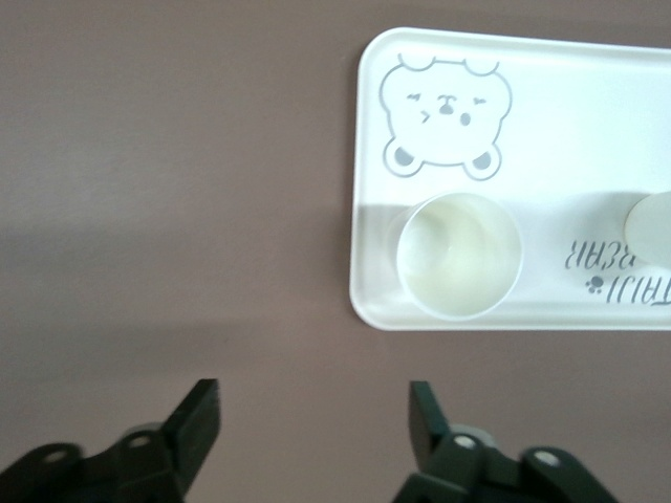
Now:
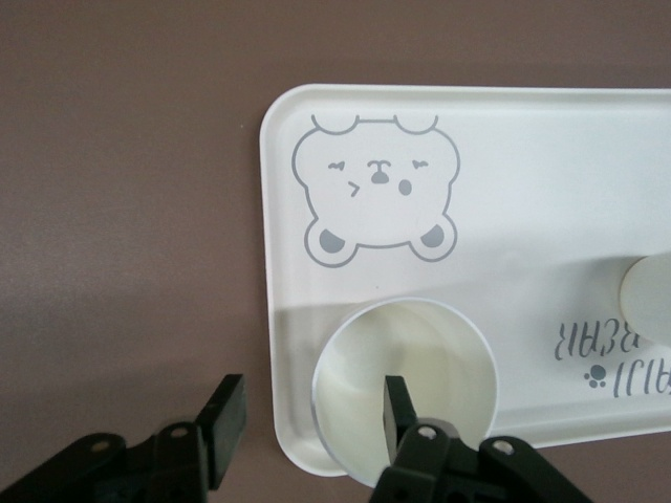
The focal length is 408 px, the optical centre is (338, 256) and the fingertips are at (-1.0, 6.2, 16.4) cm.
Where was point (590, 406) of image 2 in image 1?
[586, 306]
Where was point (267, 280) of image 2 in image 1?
[355, 182]
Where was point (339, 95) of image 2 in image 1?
[422, 38]
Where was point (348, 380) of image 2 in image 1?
[407, 264]
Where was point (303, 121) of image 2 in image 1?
[391, 57]
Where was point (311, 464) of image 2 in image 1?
[376, 320]
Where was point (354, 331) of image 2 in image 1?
[416, 227]
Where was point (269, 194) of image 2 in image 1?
[360, 115]
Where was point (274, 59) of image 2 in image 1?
[374, 3]
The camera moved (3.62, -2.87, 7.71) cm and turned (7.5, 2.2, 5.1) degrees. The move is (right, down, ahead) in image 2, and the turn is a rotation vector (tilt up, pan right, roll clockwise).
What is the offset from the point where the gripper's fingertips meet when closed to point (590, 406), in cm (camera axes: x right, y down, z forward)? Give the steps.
Same point in image 1: (586, 306)
Lens distortion: small
With the camera's turn undone = (586, 306) rotated by (-7.5, -2.2, -5.1) degrees = (576, 338)
Shift in y = 338 - 406 = -68 px
Pixels from centre = 338 - 256 = 82 px
Depth = (focal length × move down - pixels from centre × move ahead) / shift = (408 × (-2.87) - 82 × 7.71) / (-68) = (-1170.96 - 632.22) / (-68) = -1803.18 / (-68) = 26.5 cm
Right of the camera ≈ 16.6 cm
Down from the camera ≈ 9.9 cm
From the fingertips = (right, down, depth) - fingertips = (16.6, 9.9, 26.5) - (-1.0, 6.2, 16.4) = (17.6, 3.7, 10.1) cm
If I closed now, would that point be between the fingertips? no
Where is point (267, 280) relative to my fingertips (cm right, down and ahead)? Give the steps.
Same point in image 1: (355, 182)
Lens distortion: small
With the camera's turn undone = (355, 182) rotated by (-7.5, -2.2, -5.1) degrees = (335, 236)
Shift in x = 335 - 267 = 68 px
Pixels from centre = 335 - 338 = -3 px
Depth = (focal length × move right - pixels from centre × move ahead) / shift = (408 × 3.62 - (-3) × 7.71) / 68 = (1476.96 - (-23.13)) / 68 = 1500.09 / 68 = 22.1 cm
Right of the camera = (x - centre x) × depth / focal length = (267 - 338) × 22.1 / 408 = -3.8 cm
Down from the camera = (y - centre y) × depth / focal length = (280 - 256) × 22.1 / 408 = 1.3 cm
From the fingertips = (right, down, depth) - fingertips = (-3.8, 1.3, 22.1) - (-1.0, 6.2, 16.4) = (-2.8, -4.9, 5.7) cm
If I closed now, would that point be between the fingertips? no
